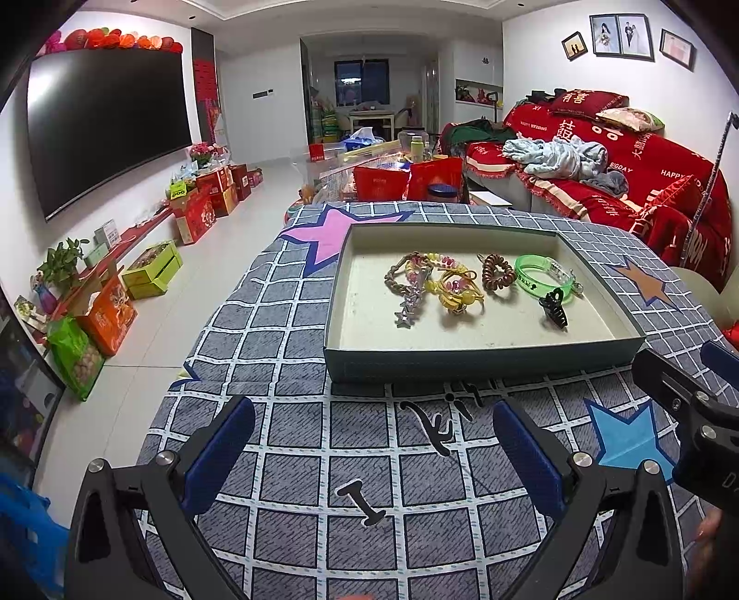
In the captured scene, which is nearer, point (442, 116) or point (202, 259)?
point (202, 259)

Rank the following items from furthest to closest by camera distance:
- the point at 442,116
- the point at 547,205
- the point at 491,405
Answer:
the point at 442,116 > the point at 547,205 > the point at 491,405

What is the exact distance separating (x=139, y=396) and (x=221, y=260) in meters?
1.001

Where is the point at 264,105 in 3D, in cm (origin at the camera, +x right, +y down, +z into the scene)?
(-172.1, -335.4, 336.7)

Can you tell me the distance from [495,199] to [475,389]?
182.4cm

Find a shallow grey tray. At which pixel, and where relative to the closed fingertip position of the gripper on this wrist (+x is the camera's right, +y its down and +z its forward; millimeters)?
(480, 362), offset (74, -3, 54)

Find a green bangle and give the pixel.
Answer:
(543, 272)

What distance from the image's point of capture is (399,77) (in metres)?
4.163

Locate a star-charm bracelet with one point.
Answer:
(406,286)

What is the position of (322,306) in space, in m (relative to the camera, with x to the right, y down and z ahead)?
(-0.049, -0.009, 0.274)

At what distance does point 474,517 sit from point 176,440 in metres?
0.209

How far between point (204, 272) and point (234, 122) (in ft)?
12.040

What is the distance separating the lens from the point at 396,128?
4860 mm

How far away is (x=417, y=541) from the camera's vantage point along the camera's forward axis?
0.388 ft

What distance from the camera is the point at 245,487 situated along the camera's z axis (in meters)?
0.142

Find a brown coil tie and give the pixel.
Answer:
(498, 273)

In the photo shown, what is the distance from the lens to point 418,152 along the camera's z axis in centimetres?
104.8

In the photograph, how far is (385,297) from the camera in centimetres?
27.8

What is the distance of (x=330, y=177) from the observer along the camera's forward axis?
0.775 m

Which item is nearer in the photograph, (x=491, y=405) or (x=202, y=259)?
(x=491, y=405)

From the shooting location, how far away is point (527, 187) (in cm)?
135.9
